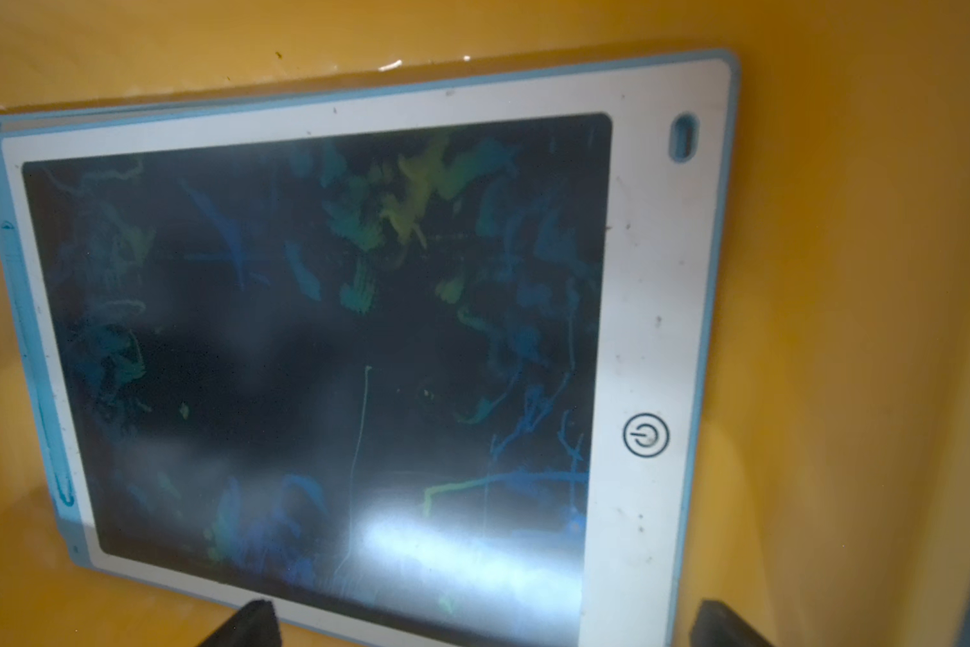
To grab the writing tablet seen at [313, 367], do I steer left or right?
Left
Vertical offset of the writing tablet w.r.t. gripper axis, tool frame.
Up: 33 mm
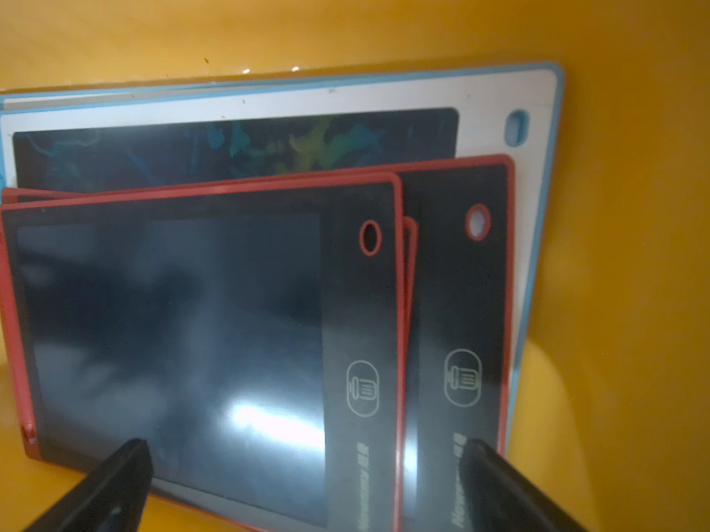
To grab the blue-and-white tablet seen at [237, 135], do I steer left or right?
Left
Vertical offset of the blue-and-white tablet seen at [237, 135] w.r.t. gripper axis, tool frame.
Up: 76 mm
